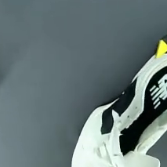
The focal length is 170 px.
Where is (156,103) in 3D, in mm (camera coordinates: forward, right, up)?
(256, 121, -32)

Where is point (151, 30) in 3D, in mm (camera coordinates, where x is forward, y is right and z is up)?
(303, 129, 112)

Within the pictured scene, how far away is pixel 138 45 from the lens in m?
0.305

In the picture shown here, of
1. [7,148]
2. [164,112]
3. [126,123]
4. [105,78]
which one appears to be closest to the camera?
[126,123]

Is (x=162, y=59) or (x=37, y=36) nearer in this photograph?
(x=162, y=59)

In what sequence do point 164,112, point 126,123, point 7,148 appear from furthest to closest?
point 7,148, point 164,112, point 126,123

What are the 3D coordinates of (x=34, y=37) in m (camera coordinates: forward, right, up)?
(0.340, -0.109, 0.102)

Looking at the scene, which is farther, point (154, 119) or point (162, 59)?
point (154, 119)

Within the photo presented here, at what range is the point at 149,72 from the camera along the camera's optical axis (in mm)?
226

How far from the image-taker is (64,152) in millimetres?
313

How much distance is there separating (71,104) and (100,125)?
0.268ft

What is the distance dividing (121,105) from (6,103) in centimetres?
25.2

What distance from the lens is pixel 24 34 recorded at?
0.345 metres

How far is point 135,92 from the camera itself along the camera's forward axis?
22.3 centimetres

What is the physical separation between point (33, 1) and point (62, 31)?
119 millimetres

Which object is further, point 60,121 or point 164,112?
point 60,121

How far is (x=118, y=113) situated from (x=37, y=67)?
19.5cm

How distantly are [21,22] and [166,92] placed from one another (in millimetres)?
339

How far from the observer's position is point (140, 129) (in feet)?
0.845

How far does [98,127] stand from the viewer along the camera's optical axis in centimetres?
25.6

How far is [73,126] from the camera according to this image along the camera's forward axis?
0.313 metres

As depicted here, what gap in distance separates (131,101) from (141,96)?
0.59 inches

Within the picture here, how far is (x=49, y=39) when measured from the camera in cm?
33.4
